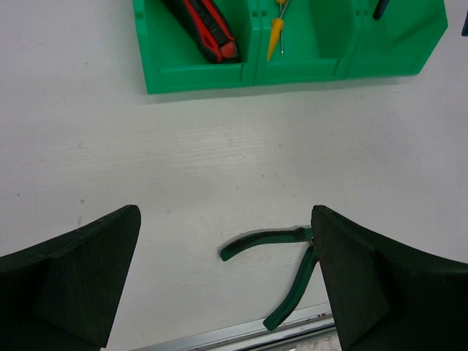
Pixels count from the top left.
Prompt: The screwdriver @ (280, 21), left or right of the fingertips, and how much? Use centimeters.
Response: 6.2 centimeters right.

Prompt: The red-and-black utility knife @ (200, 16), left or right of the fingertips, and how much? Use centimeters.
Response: 3.0 centimeters left.

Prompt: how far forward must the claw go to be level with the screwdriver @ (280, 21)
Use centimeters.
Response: 29.8 centimeters.

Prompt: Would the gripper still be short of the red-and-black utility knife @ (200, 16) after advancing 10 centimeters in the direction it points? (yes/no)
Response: Yes.

